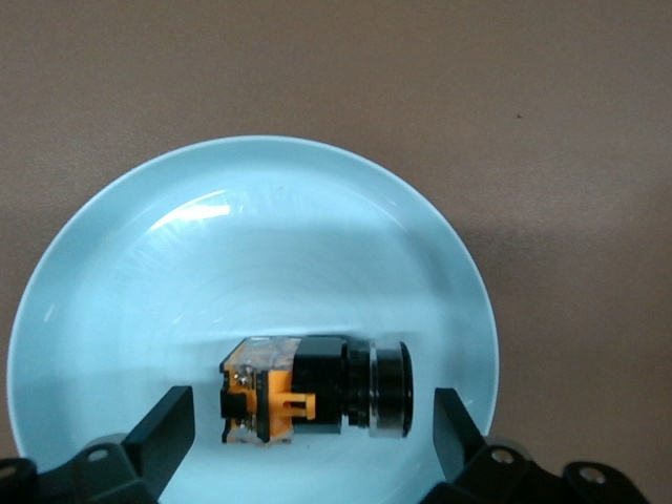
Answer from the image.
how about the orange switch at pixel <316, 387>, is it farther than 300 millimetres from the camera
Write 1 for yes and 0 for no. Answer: 0
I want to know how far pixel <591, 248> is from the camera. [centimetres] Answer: About 19.2 centimetres from the camera.
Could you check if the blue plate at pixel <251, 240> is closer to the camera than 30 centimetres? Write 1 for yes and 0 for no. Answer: 1
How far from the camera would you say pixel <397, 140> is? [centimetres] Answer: It's 17.6 centimetres away.
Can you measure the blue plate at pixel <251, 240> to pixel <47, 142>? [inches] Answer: 3.5 inches or so.
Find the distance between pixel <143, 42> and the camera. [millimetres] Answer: 160 millimetres.
